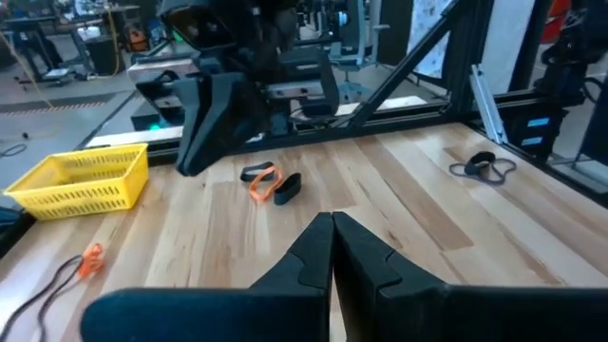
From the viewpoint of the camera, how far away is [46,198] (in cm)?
40.0

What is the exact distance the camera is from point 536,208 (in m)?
0.38

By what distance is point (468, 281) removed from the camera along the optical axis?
29.4cm

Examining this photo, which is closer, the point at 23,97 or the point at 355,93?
the point at 355,93

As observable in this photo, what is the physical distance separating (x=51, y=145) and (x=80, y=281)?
333.0 cm

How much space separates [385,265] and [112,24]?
6.03 meters

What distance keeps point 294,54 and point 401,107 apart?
47.8 cm

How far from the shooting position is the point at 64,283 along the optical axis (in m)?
0.33

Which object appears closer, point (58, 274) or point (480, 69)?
point (58, 274)

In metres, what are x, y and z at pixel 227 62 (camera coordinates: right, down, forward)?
(-0.063, -0.090, 0.248)

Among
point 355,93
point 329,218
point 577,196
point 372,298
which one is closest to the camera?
point 372,298

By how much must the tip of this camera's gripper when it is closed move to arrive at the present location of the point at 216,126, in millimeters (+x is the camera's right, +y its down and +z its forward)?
(-76, -53, 116)

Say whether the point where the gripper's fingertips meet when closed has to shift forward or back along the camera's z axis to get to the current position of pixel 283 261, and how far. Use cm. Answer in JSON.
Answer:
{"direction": "back", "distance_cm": 4.1}

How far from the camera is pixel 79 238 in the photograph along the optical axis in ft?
1.28

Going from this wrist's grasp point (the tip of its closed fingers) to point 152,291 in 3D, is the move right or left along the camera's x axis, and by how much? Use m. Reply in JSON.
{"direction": "left", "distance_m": 0.028}

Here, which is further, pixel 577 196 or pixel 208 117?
pixel 577 196

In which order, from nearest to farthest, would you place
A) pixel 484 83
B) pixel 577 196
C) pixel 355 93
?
pixel 577 196
pixel 484 83
pixel 355 93

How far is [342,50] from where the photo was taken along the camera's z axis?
2.90 m

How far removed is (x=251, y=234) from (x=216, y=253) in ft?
0.15

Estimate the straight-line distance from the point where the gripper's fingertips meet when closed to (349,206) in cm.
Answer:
30.4

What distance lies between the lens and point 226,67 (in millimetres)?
250

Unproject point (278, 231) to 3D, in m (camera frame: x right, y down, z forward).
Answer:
(-0.033, 0.070, 0.375)

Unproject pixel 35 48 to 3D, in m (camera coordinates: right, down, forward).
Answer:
(-3.955, -1.824, 4.460)

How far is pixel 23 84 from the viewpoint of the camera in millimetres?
4630

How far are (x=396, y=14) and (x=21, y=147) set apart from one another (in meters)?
4.04

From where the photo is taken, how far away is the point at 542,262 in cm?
30.7

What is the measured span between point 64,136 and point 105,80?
2281mm
